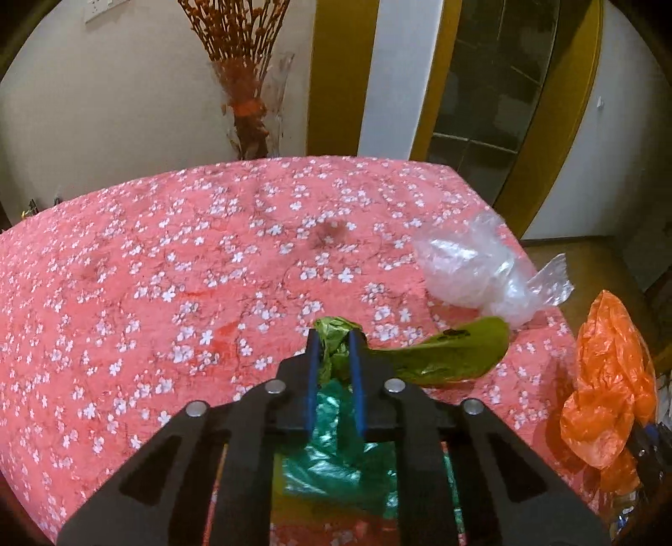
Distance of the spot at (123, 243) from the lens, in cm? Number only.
18.6
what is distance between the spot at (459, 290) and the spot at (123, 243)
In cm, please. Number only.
28.8
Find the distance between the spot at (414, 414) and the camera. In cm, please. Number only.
6.3
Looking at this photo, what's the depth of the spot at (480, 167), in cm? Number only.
124.7
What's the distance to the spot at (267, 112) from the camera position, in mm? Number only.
340
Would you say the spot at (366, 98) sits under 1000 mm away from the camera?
Yes
